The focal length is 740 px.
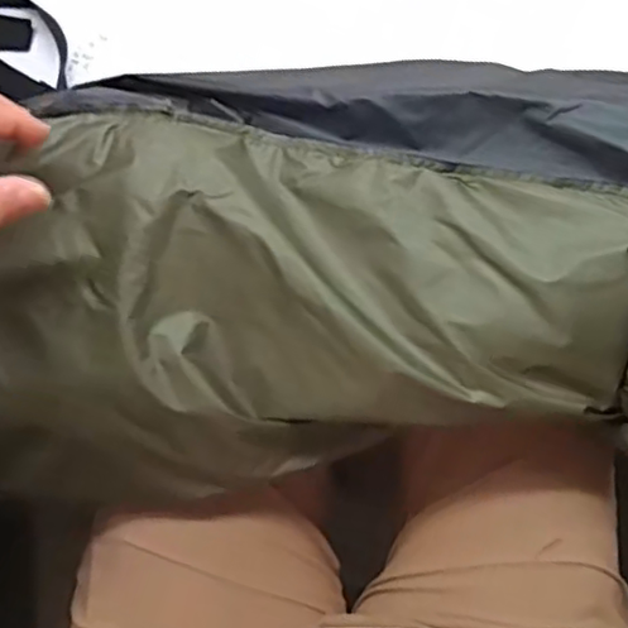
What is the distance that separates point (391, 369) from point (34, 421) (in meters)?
0.203

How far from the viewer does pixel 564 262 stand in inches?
14.80

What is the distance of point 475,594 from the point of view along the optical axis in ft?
1.617

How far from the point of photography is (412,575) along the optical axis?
1.748ft

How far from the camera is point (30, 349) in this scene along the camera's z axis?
0.419 meters

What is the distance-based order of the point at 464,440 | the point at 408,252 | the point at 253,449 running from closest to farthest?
the point at 408,252
the point at 253,449
the point at 464,440

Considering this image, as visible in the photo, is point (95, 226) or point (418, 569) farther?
point (418, 569)

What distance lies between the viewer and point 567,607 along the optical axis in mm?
472

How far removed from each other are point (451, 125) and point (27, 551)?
627mm

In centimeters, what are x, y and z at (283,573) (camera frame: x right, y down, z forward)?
(-1.9, 18.3, 53.2)

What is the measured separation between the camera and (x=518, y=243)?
1.260 ft

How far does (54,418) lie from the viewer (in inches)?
16.99

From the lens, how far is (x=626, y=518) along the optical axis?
114.8 cm

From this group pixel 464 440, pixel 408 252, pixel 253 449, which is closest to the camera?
pixel 408 252

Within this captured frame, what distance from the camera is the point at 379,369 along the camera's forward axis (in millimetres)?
398

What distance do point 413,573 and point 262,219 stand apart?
28.7 cm

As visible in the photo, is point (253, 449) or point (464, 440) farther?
point (464, 440)

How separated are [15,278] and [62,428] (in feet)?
0.290

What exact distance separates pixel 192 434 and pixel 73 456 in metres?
0.081

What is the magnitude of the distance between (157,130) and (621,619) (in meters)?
0.436

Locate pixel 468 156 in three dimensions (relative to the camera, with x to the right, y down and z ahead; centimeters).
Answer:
(9.0, -9.1, 42.0)

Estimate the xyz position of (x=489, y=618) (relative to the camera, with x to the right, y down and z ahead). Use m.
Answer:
(0.118, 0.202, 0.486)
